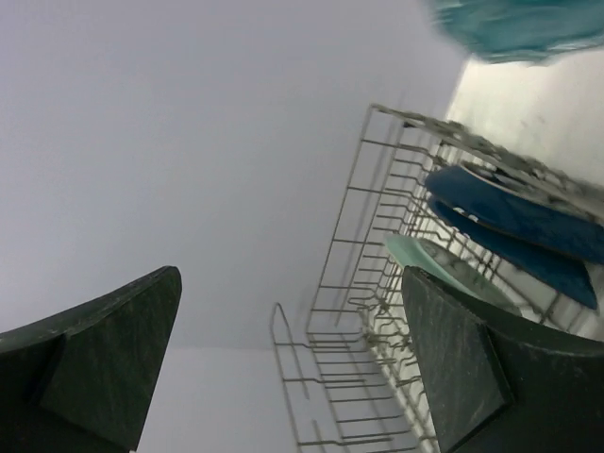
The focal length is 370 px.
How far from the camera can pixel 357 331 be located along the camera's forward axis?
84.0 centimetres

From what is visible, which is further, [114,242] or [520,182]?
[114,242]

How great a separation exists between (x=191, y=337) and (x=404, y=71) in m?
0.652

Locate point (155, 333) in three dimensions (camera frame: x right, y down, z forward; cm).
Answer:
(-5.1, 3.5, 12.4)

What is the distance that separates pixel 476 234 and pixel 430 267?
55 mm

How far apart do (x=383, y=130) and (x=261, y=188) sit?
0.778 ft

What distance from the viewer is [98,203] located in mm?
596

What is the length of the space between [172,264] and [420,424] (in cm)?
51.2

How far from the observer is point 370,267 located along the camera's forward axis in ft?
2.515

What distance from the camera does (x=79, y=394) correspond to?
8.3 centimetres

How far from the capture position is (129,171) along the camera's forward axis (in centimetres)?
58.4

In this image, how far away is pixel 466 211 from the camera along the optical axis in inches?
13.18

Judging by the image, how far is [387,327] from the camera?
2.422 ft

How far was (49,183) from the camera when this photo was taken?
56.4cm

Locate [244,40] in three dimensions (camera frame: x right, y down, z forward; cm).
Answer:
(-8.9, -28.3, 54.2)

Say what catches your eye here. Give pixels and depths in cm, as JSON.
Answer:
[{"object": "pale green plate", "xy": [443, 269], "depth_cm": 37.8}]

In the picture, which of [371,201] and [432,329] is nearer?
[432,329]

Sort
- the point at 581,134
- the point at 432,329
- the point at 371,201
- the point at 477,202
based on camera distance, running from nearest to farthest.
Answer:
the point at 432,329 < the point at 477,202 < the point at 581,134 < the point at 371,201
